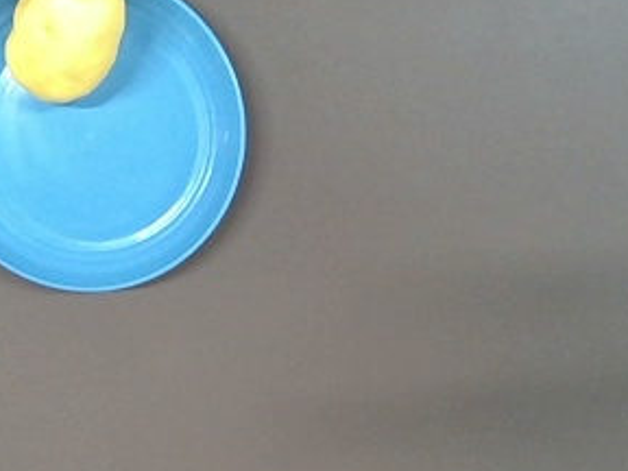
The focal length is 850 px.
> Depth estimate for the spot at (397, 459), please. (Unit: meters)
approx. 0.602 meters
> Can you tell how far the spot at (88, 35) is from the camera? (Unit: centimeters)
approx. 48.1 centimeters
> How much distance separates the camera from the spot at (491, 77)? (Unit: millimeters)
approx. 571 millimeters
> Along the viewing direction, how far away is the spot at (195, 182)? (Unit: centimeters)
approx. 54.5 centimeters
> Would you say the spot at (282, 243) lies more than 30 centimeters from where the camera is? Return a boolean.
true
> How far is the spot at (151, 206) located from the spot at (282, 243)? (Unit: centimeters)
approx. 9.0 centimeters
